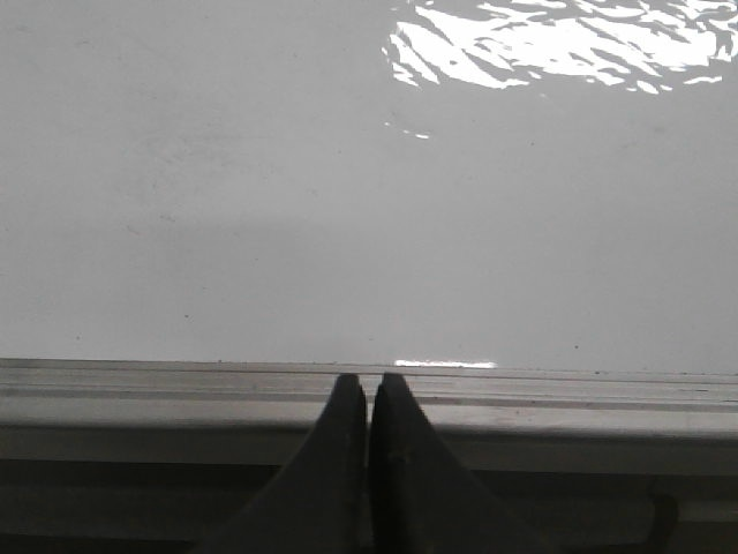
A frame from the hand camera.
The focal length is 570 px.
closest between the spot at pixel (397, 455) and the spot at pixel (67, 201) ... spot at pixel (397, 455)
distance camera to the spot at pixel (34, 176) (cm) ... 18.7
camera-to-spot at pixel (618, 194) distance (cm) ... 18.7
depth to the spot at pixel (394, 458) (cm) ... 8.2
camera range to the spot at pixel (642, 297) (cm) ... 18.3
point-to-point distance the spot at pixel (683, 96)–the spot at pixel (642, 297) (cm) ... 7.0
